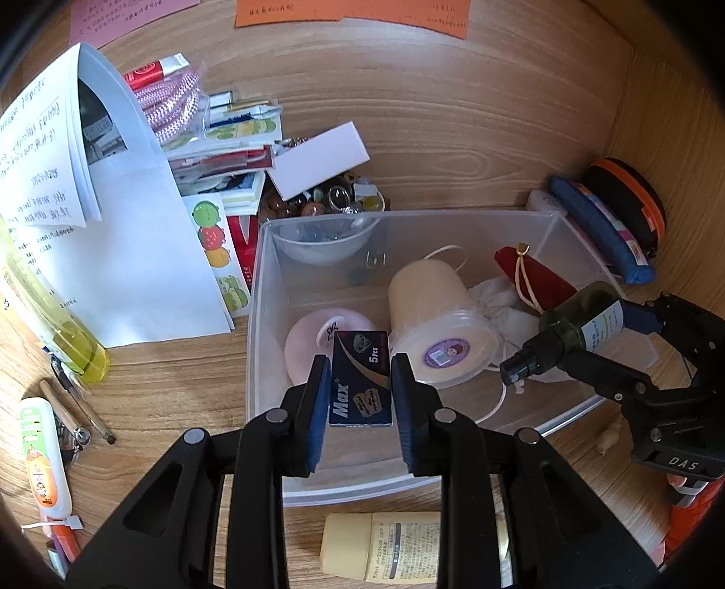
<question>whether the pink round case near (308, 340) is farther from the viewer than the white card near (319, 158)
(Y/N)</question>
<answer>N</answer>
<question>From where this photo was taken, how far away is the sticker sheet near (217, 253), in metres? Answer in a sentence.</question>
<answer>The sticker sheet near (217, 253) has a depth from the camera of 0.162 m.</answer>
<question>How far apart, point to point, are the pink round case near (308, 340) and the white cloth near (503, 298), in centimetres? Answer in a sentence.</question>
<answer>The Euclidean distance from the pink round case near (308, 340) to the white cloth near (503, 298) measures 13.0 cm.</answer>
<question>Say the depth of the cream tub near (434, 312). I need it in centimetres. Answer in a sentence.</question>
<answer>In this image, the depth of the cream tub near (434, 312) is roughly 14.0 cm.</answer>
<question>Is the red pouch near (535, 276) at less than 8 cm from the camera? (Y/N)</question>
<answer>N</answer>
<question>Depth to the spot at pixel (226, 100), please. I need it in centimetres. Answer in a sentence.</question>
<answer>Looking through the camera, the spot at pixel (226, 100) is about 14.3 cm away.</answer>
